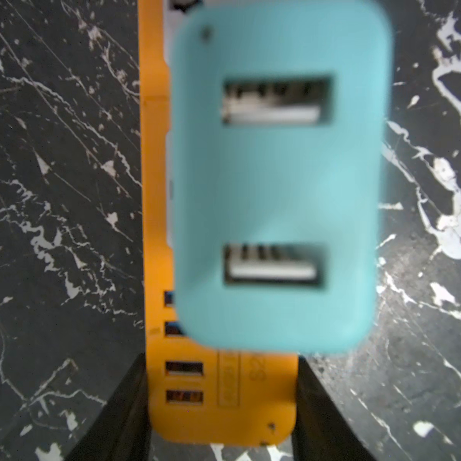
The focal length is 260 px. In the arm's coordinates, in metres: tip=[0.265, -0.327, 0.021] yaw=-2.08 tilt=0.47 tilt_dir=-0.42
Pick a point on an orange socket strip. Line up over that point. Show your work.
Orange socket strip: pixel (222, 396)
Going straight down, the gripper lands at: (224, 372)
Error right in the image ≈ 0.000 m
Error up in the image ≈ 0.004 m
Image right, in the arm's axes = (cos(yaw), sin(yaw)) = (cos(-2.08), sin(-2.08)) = (-0.487, -0.873)
Image up, in the arm's axes = (-sin(yaw), cos(yaw)) = (0.873, -0.487)
Move = error right × image right + error up × image up = 0.000 × (-0.487, -0.873) + 0.004 × (0.873, -0.487) = (0.003, -0.002) m
New position = tip + move = (0.265, -0.327) + (0.003, -0.002) = (0.268, -0.329) m
Length of the move = √(0.003² + (-0.002)²) = 0.004 m
Lined up before moving (within 0.02 m)? 0.004 < 0.02, so yes
